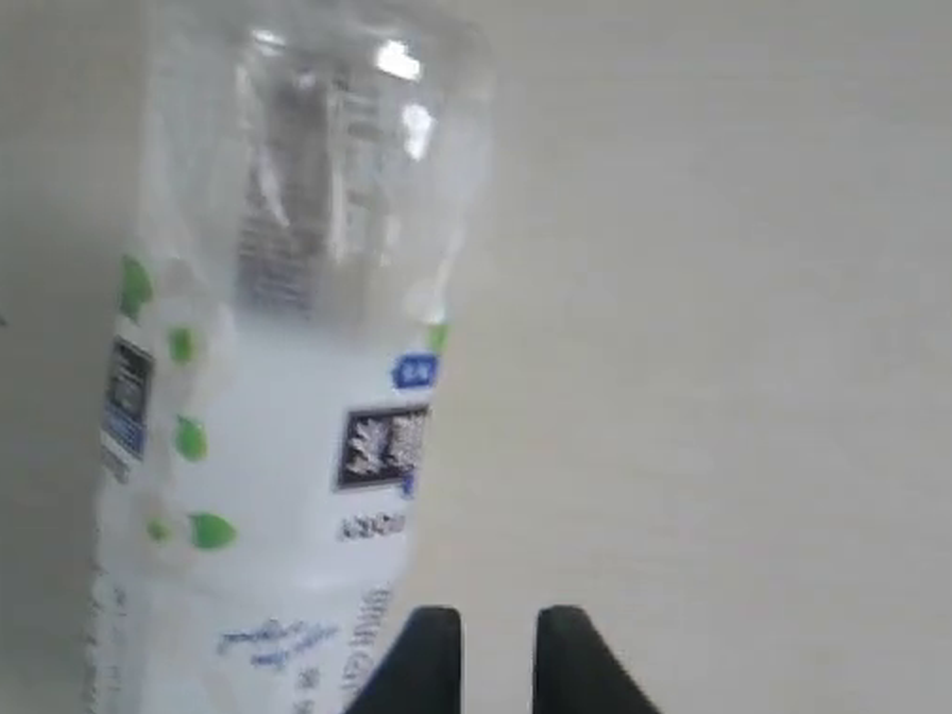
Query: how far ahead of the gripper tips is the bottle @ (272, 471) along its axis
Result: 2.0 inches
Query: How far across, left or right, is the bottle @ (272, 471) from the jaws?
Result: left: 1.5 inches
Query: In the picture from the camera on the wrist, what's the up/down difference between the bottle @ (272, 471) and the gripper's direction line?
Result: up: 0.2 inches
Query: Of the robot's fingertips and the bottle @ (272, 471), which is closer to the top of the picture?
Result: the bottle @ (272, 471)
